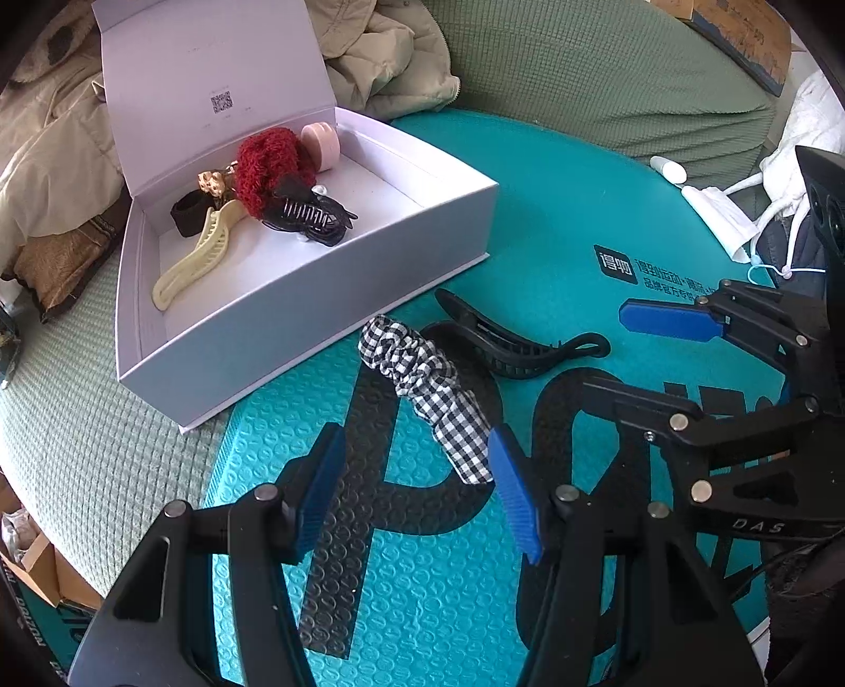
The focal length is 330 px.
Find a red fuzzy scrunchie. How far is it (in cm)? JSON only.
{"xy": [266, 164], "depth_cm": 19.6}
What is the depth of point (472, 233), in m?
0.193
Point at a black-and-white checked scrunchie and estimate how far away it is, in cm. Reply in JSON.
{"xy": [431, 393], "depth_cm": 14.5}
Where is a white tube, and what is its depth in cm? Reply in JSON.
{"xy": [667, 169], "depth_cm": 33.9}
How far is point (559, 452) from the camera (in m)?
0.155
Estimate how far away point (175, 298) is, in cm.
19.5
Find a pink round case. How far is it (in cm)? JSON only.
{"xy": [322, 145], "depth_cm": 24.7}
